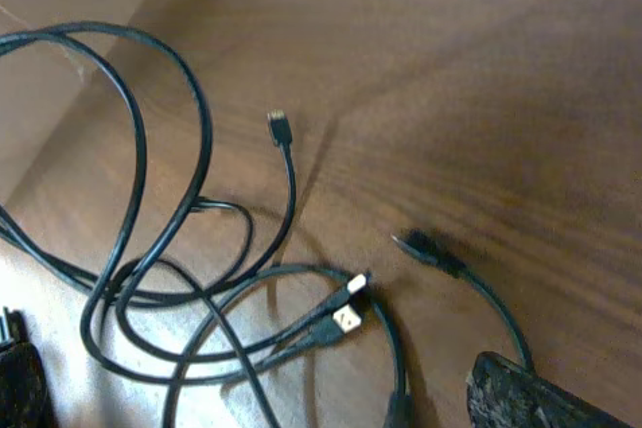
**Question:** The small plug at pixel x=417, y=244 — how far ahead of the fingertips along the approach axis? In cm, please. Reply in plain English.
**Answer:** The approach-axis offset between the TCP and the small plug at pixel x=417, y=244 is 14.6 centimetres.

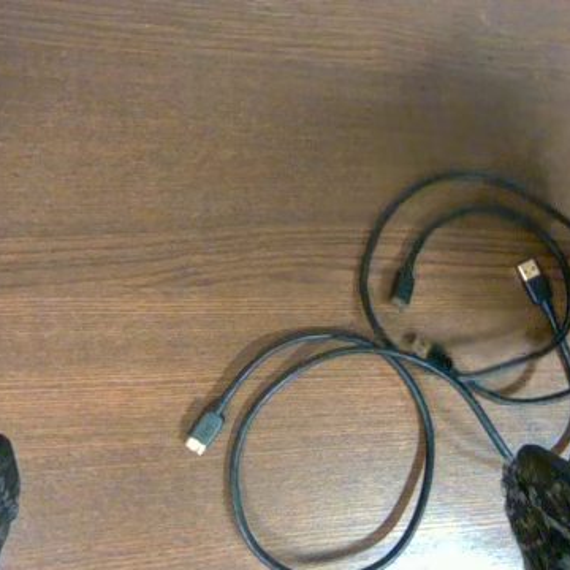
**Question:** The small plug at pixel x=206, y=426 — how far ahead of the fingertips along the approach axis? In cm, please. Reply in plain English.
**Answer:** The approach-axis offset between the TCP and the small plug at pixel x=206, y=426 is 17.4 centimetres.

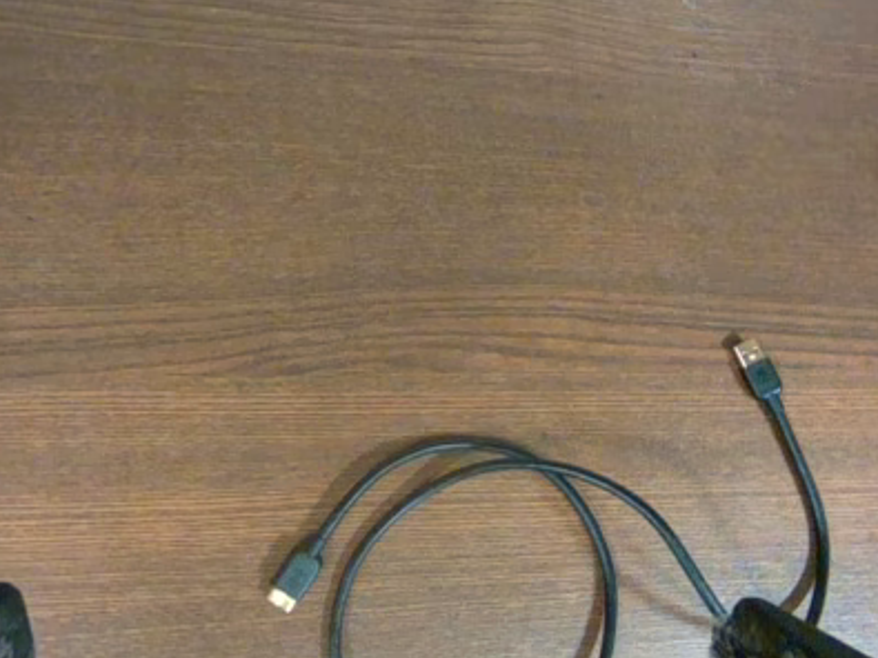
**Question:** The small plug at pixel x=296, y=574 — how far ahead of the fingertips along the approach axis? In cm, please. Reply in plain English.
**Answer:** The approach-axis offset between the TCP and the small plug at pixel x=296, y=574 is 17.3 centimetres.

